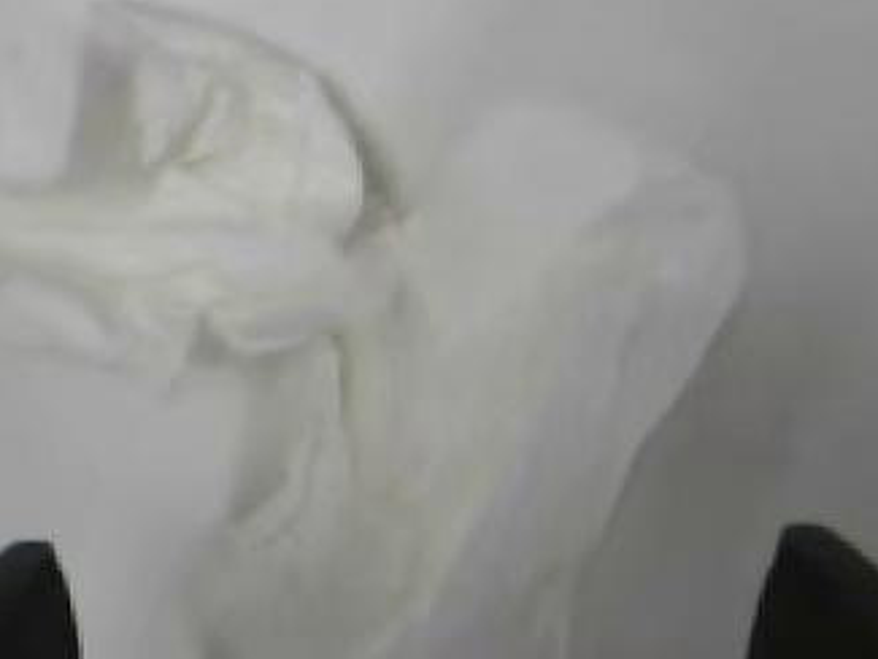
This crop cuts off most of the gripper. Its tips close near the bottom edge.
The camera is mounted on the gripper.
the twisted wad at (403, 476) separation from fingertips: 0.8 in.
